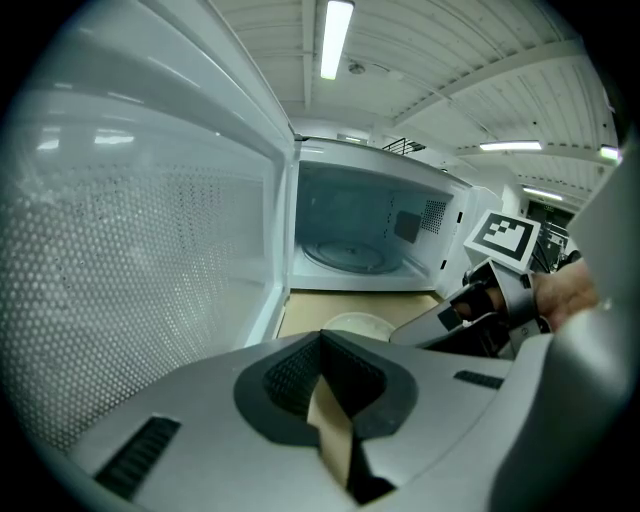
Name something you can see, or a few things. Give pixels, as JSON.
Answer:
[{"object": "glass turntable", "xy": [346, 256]}]

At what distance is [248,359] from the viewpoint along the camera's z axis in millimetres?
62

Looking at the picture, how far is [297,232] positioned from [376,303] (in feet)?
1.02

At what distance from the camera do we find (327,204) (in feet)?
1.55

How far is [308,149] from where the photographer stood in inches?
7.10

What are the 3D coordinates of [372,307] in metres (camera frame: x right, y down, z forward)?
(0.101, 0.096, 0.268)

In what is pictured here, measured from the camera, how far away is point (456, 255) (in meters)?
0.25

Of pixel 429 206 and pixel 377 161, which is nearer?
pixel 377 161

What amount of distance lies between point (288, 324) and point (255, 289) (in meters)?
0.10

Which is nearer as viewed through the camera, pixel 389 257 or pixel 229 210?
pixel 229 210

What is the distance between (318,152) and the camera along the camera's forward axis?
183mm

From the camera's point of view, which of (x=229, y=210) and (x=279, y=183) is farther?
(x=279, y=183)

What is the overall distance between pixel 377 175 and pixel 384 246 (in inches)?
11.07

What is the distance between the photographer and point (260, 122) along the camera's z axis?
7.7 centimetres

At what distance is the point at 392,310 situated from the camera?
0.27 m

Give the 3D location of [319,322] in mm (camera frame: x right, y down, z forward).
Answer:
(1, 105, 229)

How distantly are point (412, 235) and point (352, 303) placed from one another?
0.24 m

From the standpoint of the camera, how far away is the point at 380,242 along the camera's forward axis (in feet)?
1.58
